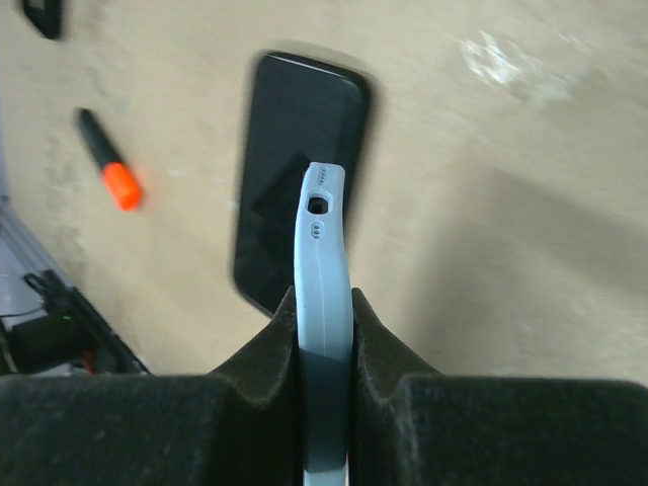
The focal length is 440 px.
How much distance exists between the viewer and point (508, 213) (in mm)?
174

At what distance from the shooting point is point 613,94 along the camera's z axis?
14.3cm

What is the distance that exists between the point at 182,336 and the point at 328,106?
258 millimetres

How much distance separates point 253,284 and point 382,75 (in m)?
0.146

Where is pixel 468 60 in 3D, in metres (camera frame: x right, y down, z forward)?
(0.056, -0.071, 0.171)

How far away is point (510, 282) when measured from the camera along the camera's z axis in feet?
0.589

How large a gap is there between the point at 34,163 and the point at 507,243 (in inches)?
21.94

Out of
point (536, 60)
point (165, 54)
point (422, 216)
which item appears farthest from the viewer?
point (165, 54)

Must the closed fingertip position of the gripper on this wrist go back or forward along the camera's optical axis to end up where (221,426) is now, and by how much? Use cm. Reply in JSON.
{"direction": "back", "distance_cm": 10.9}

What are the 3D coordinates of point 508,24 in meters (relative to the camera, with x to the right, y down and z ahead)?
(0.067, -0.079, 0.159)

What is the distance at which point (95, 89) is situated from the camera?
0.382 meters

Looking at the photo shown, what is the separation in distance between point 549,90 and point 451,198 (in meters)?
0.055

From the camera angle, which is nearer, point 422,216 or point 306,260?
point 306,260

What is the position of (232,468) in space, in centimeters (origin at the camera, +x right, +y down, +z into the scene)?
(-0.9, 2.3, 4.5)

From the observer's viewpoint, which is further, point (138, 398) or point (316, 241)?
point (316, 241)

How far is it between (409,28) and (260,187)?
115 millimetres

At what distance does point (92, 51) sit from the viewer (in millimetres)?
369

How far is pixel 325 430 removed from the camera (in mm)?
94

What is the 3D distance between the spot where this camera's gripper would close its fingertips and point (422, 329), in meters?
0.084

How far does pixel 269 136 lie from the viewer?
23.7 centimetres

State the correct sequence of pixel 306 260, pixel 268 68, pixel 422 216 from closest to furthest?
pixel 306 260, pixel 422 216, pixel 268 68

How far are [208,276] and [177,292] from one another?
53 millimetres

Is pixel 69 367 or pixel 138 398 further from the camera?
pixel 69 367

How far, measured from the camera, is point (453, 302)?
199 millimetres

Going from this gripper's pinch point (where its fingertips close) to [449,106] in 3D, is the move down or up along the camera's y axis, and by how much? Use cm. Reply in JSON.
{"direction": "up", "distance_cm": 7.4}

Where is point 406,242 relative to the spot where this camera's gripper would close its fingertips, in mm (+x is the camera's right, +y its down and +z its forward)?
(38, -18, 60)

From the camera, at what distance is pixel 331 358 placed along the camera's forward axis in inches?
3.60
